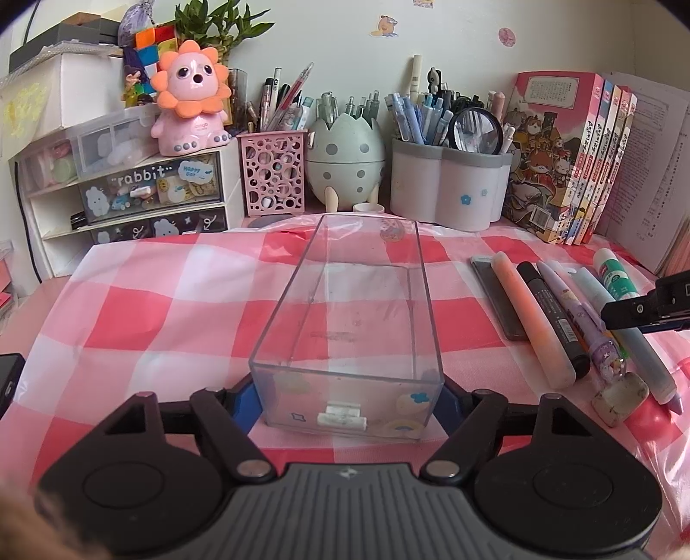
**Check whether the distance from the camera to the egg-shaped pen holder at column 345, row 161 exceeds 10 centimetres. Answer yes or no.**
yes

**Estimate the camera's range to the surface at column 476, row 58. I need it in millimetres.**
~321 millimetres

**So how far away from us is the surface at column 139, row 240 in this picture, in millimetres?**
~226 millimetres

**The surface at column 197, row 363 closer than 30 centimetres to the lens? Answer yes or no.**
yes

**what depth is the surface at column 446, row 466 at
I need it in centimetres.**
~6.1 centimetres

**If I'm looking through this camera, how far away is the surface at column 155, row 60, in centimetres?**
~22.7 centimetres

